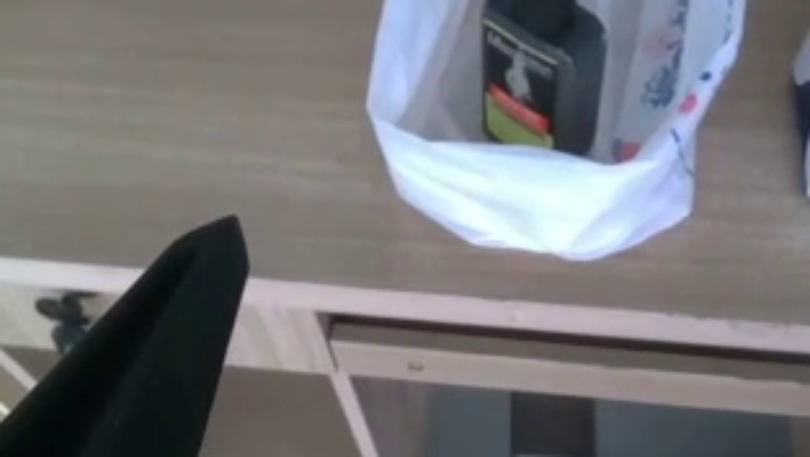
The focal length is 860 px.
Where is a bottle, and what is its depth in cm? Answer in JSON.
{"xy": [545, 32], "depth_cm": 40.9}
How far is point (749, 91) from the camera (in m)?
0.523
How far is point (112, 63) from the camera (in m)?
0.536
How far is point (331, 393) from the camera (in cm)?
102.2
